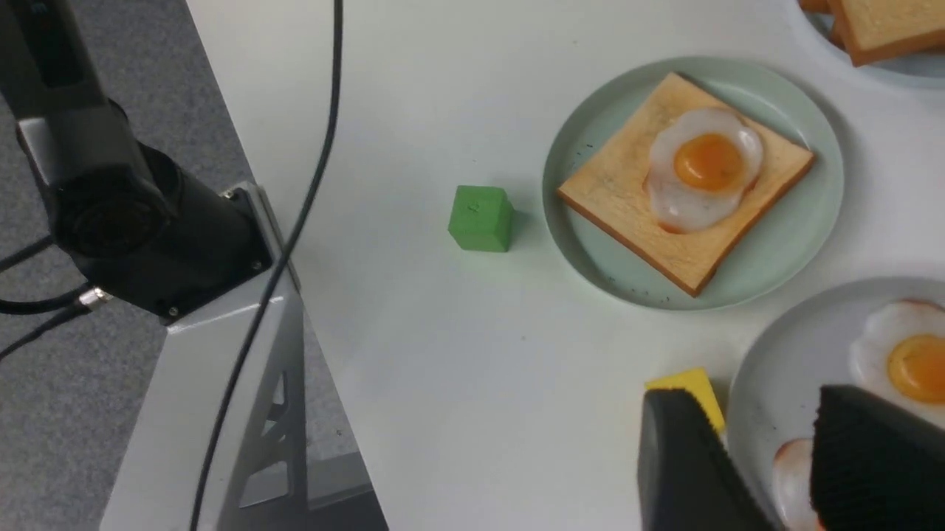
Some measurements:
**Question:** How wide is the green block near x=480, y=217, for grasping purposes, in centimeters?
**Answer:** about 4.5cm

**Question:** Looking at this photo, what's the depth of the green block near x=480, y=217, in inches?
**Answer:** about 17.7in

